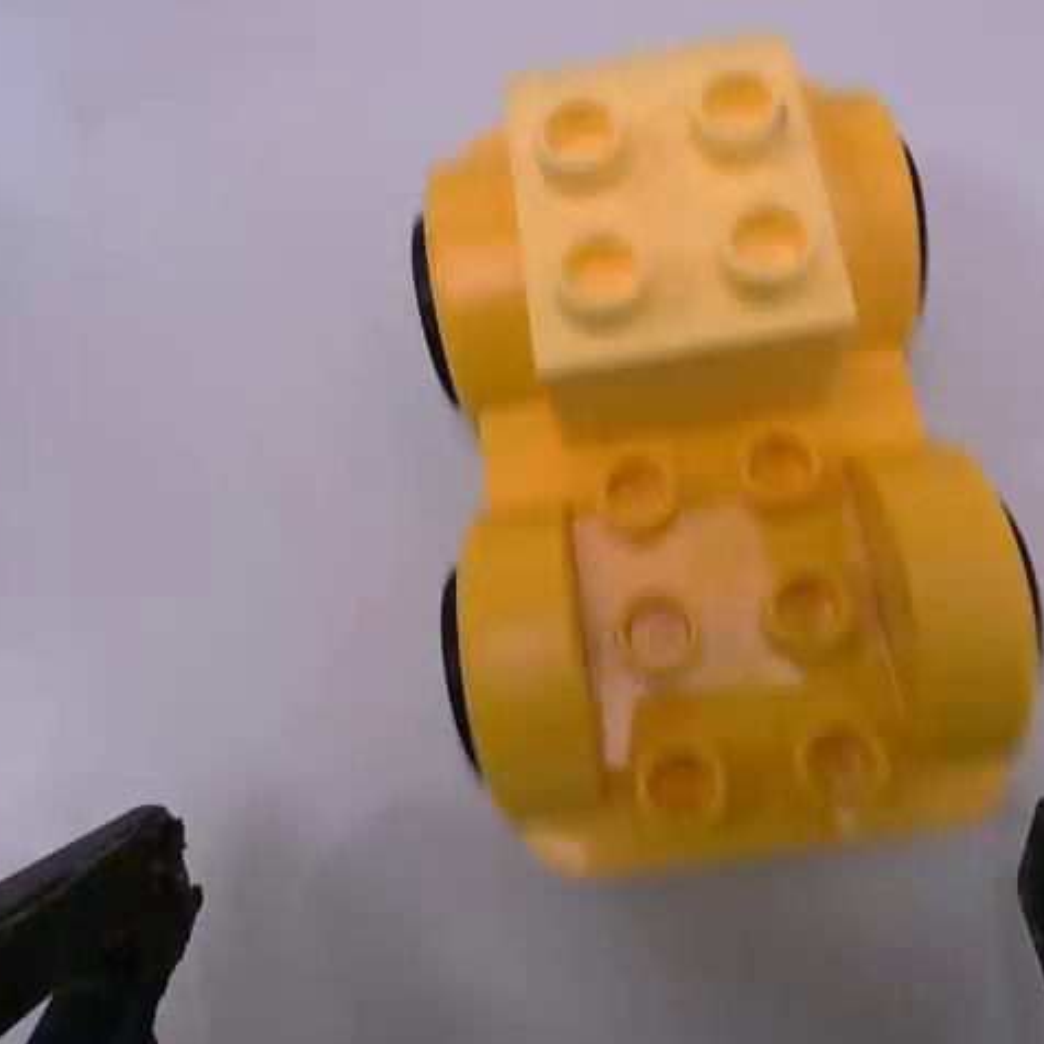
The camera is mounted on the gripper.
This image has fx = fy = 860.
**Give your best guess for how wide the pale yellow block at column 685, row 242 is. Reply in plain English.**
In reality, the pale yellow block at column 685, row 242 is 0.032 meters wide.

**What's the depth to the little car at column 700, row 472? Reply in plain English.**
The estimated depth of the little car at column 700, row 472 from the camera is 0.097 meters.

